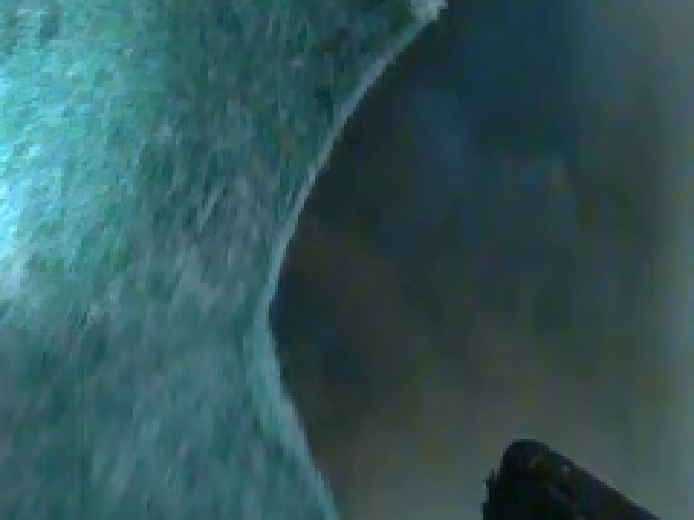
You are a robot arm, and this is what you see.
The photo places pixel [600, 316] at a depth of 15.5 centimetres.
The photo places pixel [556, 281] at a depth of 15.2 centimetres.
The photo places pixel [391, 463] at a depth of 14.1 centimetres.
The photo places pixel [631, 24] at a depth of 15.8 centimetres.
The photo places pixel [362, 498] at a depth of 13.9 centimetres.
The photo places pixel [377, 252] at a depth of 14.1 centimetres.
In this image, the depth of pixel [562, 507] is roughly 8.9 centimetres.
